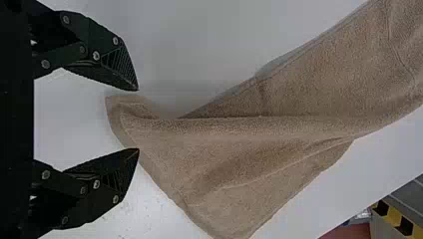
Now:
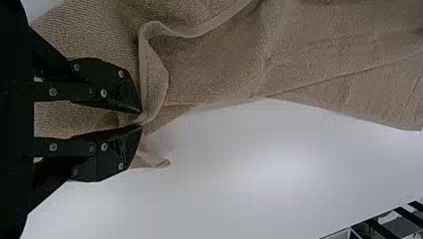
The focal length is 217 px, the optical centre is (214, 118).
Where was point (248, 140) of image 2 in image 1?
out of view
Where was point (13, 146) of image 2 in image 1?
on the gripper
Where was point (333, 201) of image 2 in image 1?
out of view
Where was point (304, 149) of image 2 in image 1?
out of view
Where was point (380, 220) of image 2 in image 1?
out of view
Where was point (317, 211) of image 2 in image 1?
out of view
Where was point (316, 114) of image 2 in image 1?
out of view
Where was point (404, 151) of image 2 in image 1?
out of view
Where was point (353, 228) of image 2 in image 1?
out of view
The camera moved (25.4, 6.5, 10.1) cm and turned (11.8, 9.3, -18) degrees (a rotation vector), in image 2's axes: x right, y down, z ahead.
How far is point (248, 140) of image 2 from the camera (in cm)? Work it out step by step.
Match in image 1: out of view, so can't triangulate
Depth: about 29.0 cm
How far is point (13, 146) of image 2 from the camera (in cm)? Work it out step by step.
Match in image 1: it moves with the camera, so can't triangulate
Depth: about 10.2 cm
